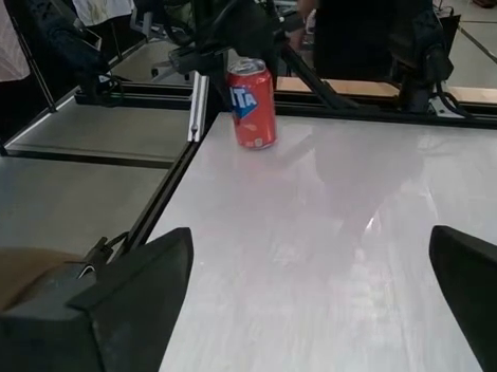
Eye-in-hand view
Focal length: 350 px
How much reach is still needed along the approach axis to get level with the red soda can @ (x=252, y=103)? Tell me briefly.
Looks like 0.403 metres.
